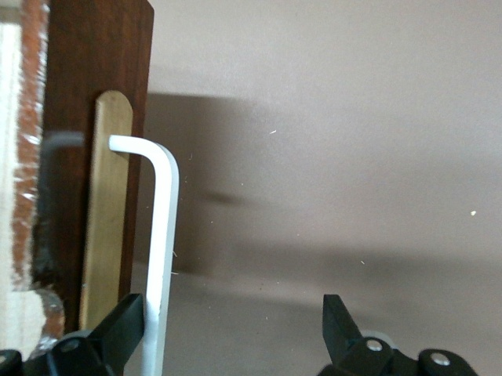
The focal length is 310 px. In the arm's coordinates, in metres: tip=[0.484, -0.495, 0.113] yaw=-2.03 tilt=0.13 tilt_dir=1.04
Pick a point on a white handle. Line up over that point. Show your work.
White handle: at (162, 160)
Going straight down, the gripper lands at: (260, 246)
Error right in the picture ≈ -0.026 m
Error up in the picture ≈ 0.078 m
Picture right, in the arm's axes = (cos(yaw), sin(yaw)) = (cos(-2.03), sin(-2.03)) = (-0.443, -0.896)
Picture up, in the arm's axes = (-sin(yaw), cos(yaw)) = (0.896, -0.443)
Move = error right × picture right + error up × picture up = -0.026 × (-0.443, -0.896) + 0.078 × (0.896, -0.443) = (0.081, -0.011) m
New position = tip + move = (0.484, -0.495) + (0.081, -0.011) = (0.565, -0.506) m
Distance to move = √(0.081² + (-0.011)²) = 0.082 m
Lined up before the move (within 0.02 m)? 0.082 ≥ 0.02, so no
